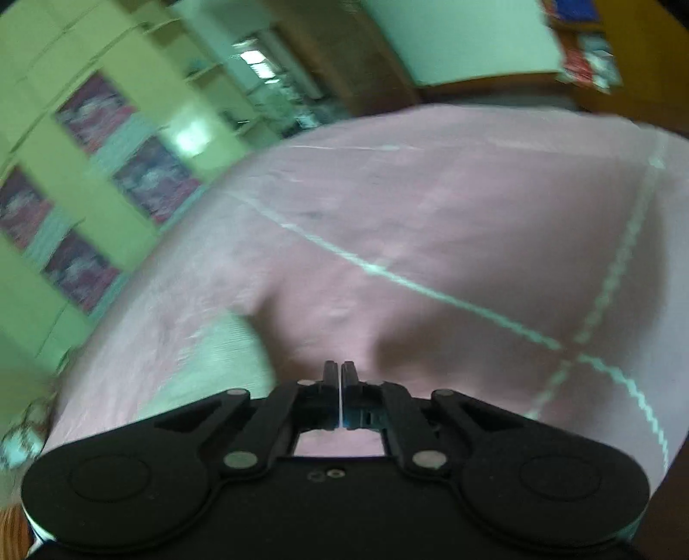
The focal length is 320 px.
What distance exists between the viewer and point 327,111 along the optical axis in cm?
406.1

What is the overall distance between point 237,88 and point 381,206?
2.315 m

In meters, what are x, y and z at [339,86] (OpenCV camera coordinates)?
(0.014, -1.831, 2.411)

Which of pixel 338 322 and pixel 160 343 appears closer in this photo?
pixel 338 322

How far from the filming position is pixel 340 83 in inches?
92.93

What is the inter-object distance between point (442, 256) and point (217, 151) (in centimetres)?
192.7

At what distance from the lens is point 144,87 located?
52.98 inches

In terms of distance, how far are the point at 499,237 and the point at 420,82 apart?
2380mm

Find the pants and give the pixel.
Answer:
[224, 358]

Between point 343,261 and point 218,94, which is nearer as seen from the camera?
point 343,261

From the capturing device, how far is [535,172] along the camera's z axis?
177 millimetres

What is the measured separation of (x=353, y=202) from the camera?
0.992 feet

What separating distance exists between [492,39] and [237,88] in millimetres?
1753

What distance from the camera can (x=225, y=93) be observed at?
5.962 ft

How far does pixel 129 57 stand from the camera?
3.965ft

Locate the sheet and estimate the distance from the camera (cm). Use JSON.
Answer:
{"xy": [474, 241], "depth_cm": 17.5}

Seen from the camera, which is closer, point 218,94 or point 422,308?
point 422,308

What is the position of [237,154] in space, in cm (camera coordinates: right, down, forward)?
(-61.6, -86.3, 178.7)

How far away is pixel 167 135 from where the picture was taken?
1537mm
